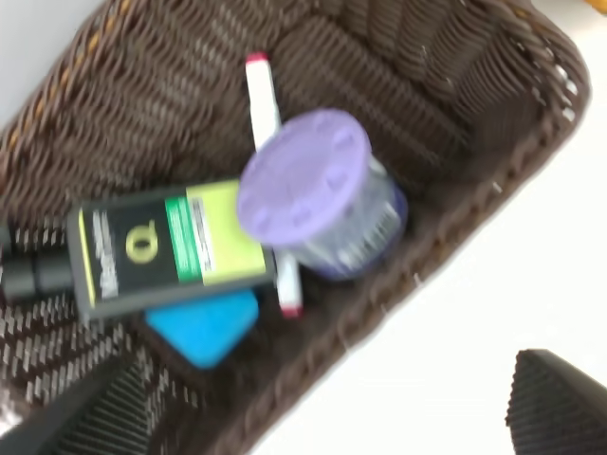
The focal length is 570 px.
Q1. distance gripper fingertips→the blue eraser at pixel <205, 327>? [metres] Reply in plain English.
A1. The gap from the gripper tips to the blue eraser at pixel <205, 327> is around 0.193 m.

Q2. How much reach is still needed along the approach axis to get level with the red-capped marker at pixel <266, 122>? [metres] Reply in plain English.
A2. The gripper's remaining advance to be level with the red-capped marker at pixel <266, 122> is 0.212 m.

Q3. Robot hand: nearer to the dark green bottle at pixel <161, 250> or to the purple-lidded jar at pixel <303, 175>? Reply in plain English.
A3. Of the dark green bottle at pixel <161, 250> and the purple-lidded jar at pixel <303, 175>, the manipulator's fingertips sit nearer to the purple-lidded jar.

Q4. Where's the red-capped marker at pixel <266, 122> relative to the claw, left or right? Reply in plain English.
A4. Relative to my fingers, the red-capped marker at pixel <266, 122> is on my left.

